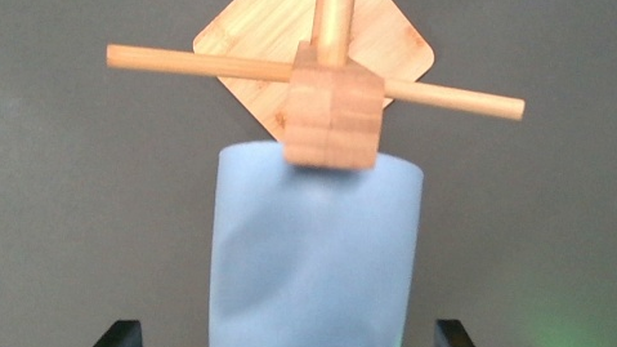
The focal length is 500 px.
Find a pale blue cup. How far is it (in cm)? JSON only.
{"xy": [312, 263], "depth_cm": 14.9}
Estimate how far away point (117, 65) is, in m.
0.207
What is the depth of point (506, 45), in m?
0.454
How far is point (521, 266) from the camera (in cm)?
51.2
